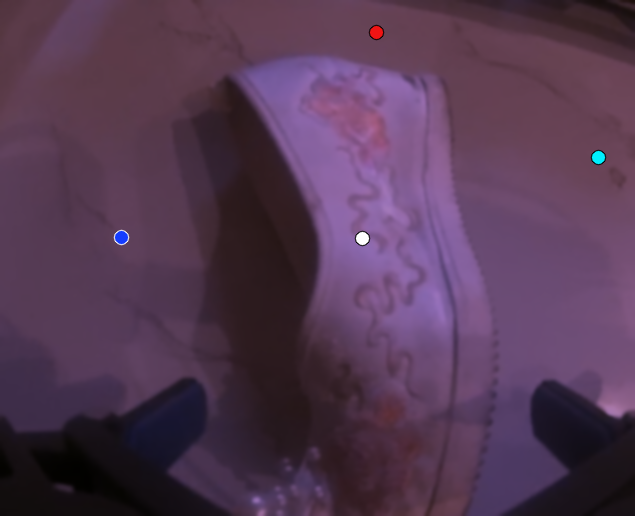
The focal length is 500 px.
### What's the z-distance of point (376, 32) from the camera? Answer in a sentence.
It's 303 mm away.

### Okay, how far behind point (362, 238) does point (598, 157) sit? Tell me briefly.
by 97 mm

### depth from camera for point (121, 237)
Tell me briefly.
Depth: 259 mm.

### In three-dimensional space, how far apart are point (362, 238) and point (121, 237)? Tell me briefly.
Best guess: 147 mm.

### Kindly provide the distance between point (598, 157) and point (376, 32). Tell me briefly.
approx 164 mm

